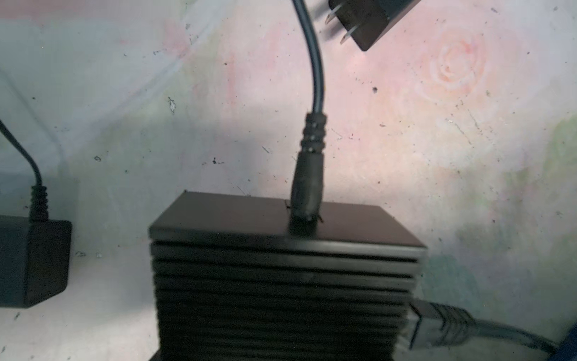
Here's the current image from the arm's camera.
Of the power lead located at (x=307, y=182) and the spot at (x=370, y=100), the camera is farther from the spot at (x=370, y=100).
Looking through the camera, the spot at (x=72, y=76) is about 12 centimetres away.
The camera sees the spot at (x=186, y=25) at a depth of 13 centimetres.
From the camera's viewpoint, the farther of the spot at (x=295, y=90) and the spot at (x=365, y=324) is the spot at (x=295, y=90).
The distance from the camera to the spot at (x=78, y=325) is 11 centimetres.
